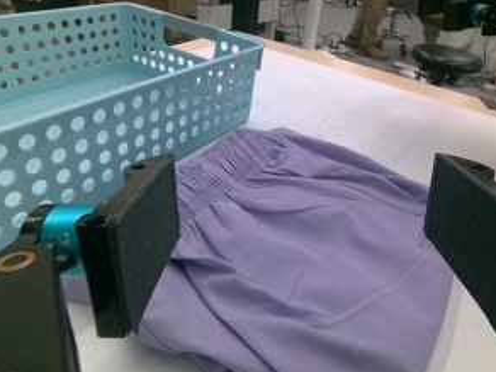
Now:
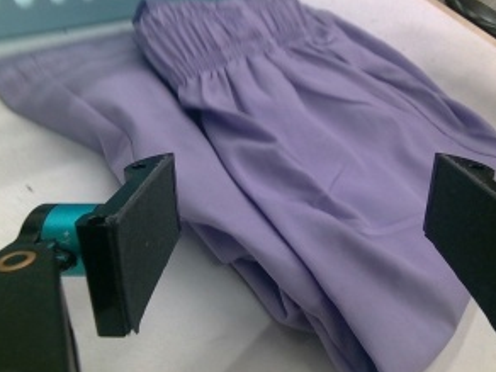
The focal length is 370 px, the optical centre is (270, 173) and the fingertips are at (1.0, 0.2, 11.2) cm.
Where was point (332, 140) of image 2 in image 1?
[291, 249]
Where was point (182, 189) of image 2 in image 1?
[171, 329]
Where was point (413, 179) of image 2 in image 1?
[368, 260]
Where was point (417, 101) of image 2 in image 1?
[365, 186]
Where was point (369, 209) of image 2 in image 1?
[327, 301]
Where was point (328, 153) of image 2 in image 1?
[288, 262]
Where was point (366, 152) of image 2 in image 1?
[325, 248]
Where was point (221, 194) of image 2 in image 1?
[200, 325]
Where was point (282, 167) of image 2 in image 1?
[244, 290]
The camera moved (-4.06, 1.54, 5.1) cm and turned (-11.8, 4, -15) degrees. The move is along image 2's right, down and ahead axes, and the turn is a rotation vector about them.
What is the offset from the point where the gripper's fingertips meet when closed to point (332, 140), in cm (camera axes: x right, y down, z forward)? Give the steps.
Same point in image 1: (291, 249)
Lens distortion: small
Corrected for the turn = (291, 249) rotated by (11.8, -4, 15) degrees = (255, 172)
Parallax in x = 255 − 332 = -77 px
Pixels from centre = 255 − 270 = -15 px
Depth = (focal length × move right − pixels from centre × move ahead) / parallax = (370 × (-4.06) − (-15) × 5.1) / (-77) = (-1502.2 − (-76.5)) / (-77) = -1425.7 / (-77) = 18.5 cm
Right of the camera = (x − centre x) × depth / focal length = (332 − 270) × 18.5 / 370 = 3.1 cm
Down from the camera = (y − centre y) × depth / focal length = (140 − 173) × 18.5 / 370 = -1.6 cm
Offset = (right, down, depth) − fingertips = (3.1, -1.6, 18.5) − (1.0, 0.2, 11.2) = (2.1, -1.8, 7.3) cm
Between the fingers? no
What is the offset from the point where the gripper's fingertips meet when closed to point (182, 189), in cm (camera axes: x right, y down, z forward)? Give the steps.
Same point in image 1: (171, 329)
Lens distortion: small
Corrected for the turn = (171, 329) rotated by (11.8, -4, 15) degrees = (123, 216)
Parallax in x = 123 − 182 = -59 px
Pixels from centre = 123 − 270 = -147 px
Depth = (focal length × move right − pixels from centre × move ahead) / parallax = (370 × (-4.06) − (-147) × 5.1) / (-59) = (-1502.2 − (-749.7)) / (-59) = -752.5 / (-59) = 12.8 cm
Right of the camera = (x − centre x) × depth / focal length = (182 − 270) × 12.8 / 370 = -3.0 cm
Down from the camera = (y − centre y) × depth / focal length = (189 − 173) × 12.8 / 370 = 0.6 cm
Offset = (right, down, depth) − fingertips = (-3.0, 0.6, 12.8) − (1.0, 0.2, 11.2) = (-4.0, 0.4, 1.6) cm
Between the fingers? maybe
